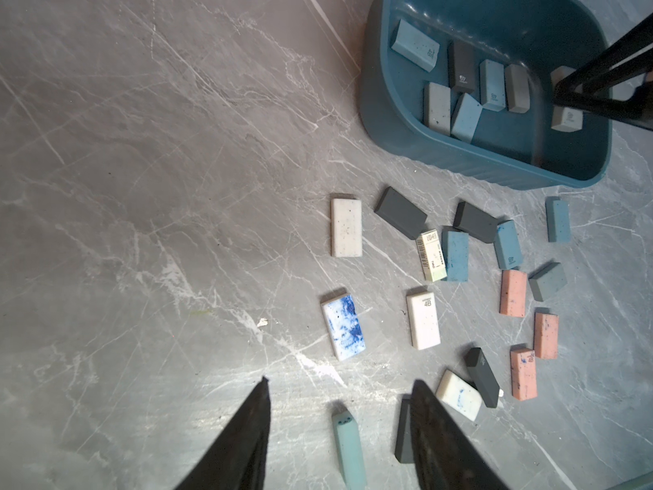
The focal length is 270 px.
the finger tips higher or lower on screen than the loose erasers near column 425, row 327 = lower
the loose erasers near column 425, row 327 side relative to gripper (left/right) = right
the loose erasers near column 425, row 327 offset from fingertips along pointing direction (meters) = 0.121
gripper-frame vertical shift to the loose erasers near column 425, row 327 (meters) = down by 0.085
